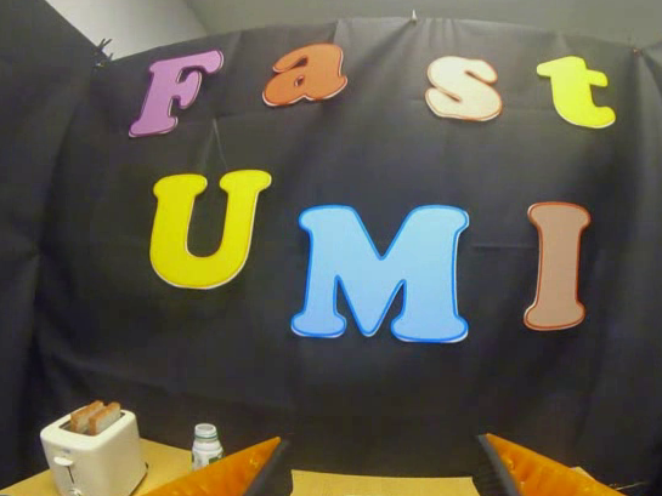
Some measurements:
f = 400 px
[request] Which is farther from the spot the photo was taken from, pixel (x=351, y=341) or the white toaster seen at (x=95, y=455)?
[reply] pixel (x=351, y=341)
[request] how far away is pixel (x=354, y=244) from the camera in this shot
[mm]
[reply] 745 millimeters
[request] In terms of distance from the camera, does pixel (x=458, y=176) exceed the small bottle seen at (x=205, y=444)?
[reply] yes
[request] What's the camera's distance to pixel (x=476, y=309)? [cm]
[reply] 69.0 centimeters
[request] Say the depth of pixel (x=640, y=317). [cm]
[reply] 60.2 centimeters
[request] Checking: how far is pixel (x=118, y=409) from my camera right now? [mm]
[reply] 625 millimeters
